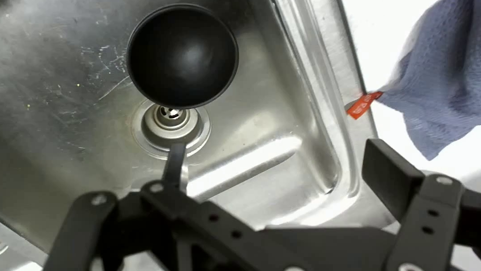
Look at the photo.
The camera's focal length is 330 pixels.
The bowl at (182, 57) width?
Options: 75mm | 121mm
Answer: 121mm
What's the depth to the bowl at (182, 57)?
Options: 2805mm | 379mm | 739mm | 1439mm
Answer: 379mm
